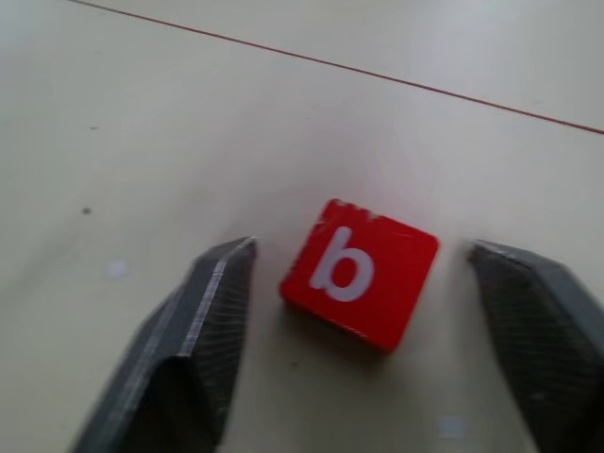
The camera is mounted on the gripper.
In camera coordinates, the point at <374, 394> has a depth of 8.4 centimeters.
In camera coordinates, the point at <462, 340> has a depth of 8.8 centimeters.
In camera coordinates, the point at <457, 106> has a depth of 12.3 centimeters.
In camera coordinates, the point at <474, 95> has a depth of 12.4 centimeters.
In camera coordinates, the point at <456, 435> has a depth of 7.7 centimeters.
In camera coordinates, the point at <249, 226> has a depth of 10.7 centimeters.
